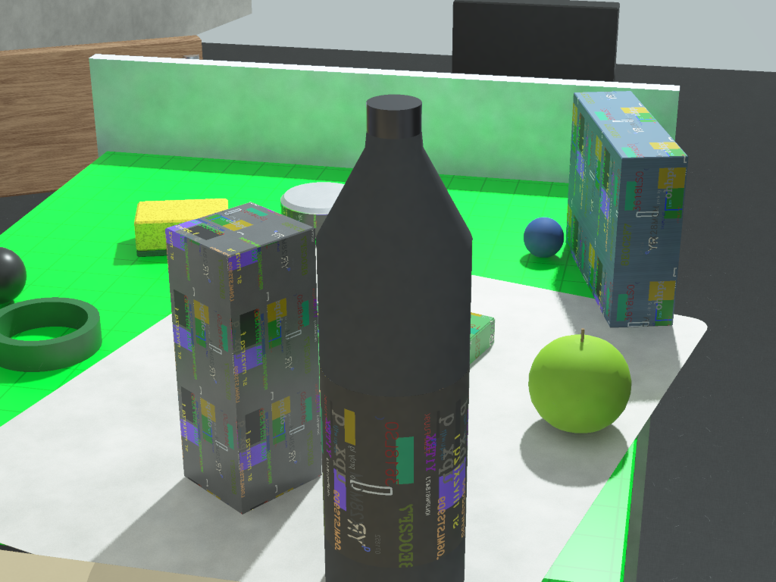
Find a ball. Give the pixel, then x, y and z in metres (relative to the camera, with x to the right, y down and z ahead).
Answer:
(543, 237), at (0.150, -0.051, 1.302)

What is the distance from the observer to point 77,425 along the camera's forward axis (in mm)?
1031

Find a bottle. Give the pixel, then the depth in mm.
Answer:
(394, 361), 742 mm

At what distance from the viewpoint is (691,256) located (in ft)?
11.920

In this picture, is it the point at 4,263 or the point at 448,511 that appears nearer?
the point at 448,511

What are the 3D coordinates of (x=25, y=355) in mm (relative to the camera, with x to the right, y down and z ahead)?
(-296, 53, 1105)

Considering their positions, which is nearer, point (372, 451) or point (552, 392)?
point (372, 451)

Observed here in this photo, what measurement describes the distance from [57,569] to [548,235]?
85.2 cm

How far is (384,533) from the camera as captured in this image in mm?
789

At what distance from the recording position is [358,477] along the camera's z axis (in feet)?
2.555

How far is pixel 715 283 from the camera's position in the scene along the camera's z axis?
3.474 metres

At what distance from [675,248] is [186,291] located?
0.464 m

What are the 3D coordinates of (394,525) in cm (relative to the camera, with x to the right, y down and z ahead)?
(0.4, 13.6, 78.6)

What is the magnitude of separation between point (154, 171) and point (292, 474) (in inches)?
27.70

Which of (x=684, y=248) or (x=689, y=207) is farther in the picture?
(x=689, y=207)

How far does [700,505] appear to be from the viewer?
100.08 inches

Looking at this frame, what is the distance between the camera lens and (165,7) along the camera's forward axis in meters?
5.665

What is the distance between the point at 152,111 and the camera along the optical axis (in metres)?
1.596

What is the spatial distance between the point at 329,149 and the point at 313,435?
2.217 feet
